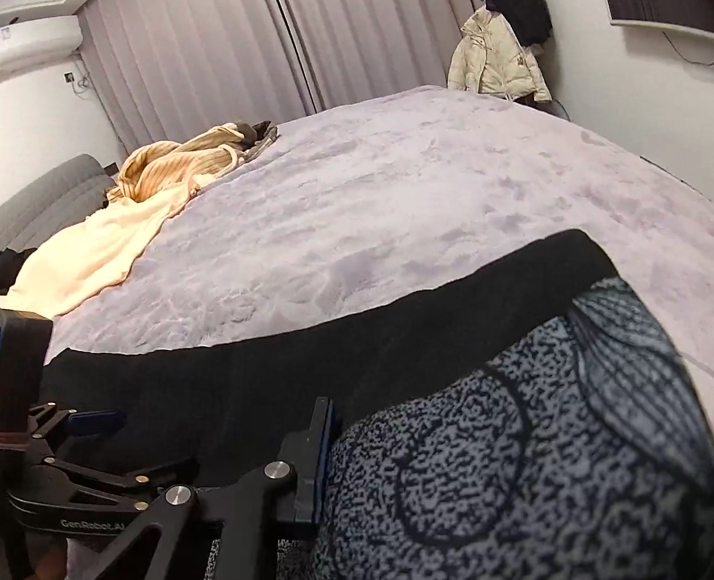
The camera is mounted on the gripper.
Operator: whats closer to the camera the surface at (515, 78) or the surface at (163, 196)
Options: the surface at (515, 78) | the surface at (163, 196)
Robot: the surface at (163, 196)
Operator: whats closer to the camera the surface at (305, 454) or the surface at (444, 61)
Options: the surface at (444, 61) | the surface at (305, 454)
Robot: the surface at (305, 454)
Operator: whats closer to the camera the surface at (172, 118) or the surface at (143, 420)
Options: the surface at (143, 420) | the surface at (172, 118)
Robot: the surface at (143, 420)
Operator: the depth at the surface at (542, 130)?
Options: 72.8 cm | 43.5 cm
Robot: 43.5 cm
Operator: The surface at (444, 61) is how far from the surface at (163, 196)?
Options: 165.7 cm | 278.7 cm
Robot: 165.7 cm
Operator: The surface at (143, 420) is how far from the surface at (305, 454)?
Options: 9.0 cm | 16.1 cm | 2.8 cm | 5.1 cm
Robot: 16.1 cm
